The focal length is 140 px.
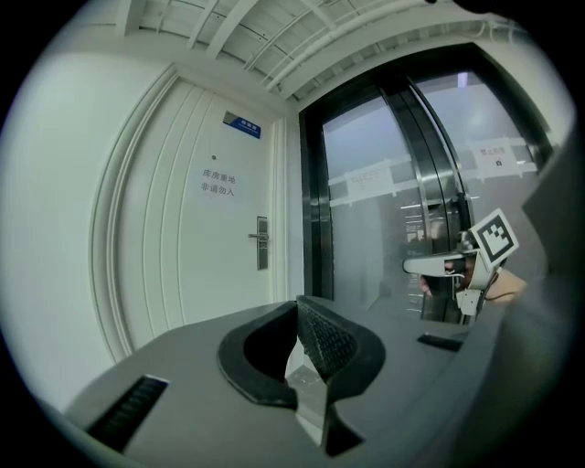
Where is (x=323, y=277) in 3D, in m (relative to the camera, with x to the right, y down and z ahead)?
(0.233, 0.365, 1.082)

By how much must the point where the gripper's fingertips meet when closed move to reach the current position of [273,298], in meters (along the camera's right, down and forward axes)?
(-0.142, 0.369, 0.720)

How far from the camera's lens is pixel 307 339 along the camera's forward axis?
8.7 cm

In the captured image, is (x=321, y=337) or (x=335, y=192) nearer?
(x=321, y=337)

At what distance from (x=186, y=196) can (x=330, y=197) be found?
1.002 m

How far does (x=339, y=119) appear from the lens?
3.533ft

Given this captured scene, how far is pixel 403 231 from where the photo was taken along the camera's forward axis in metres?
0.726

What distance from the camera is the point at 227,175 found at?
72.3 cm

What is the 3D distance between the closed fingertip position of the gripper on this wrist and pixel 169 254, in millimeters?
679

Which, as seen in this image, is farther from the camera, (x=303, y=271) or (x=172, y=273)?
(x=303, y=271)

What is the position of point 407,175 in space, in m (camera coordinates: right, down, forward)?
(0.736, -0.379, 0.713)

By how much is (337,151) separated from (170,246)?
135.9 cm

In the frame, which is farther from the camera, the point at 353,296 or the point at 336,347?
the point at 353,296

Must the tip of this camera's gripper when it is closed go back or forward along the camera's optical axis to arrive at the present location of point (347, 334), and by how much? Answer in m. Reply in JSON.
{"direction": "back", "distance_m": 0.052}

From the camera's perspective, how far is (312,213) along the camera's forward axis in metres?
1.112

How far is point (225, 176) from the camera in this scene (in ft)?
2.340

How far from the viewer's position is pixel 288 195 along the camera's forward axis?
102.7 cm

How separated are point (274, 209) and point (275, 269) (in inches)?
15.53

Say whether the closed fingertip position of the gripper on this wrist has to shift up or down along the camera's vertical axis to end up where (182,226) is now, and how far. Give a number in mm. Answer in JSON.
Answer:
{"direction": "up", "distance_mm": 84}

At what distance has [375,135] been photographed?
852 mm

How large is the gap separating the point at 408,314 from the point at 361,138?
4.362 ft

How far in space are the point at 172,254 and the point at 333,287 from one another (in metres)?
1.059

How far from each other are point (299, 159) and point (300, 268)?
962 mm

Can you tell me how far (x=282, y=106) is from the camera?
1094mm

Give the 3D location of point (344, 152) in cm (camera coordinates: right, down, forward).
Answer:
(42.3, -69.1, 104.1)

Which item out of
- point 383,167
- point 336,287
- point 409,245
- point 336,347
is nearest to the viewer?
point 336,347

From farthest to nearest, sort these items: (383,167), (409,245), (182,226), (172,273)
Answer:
(383,167), (409,245), (182,226), (172,273)
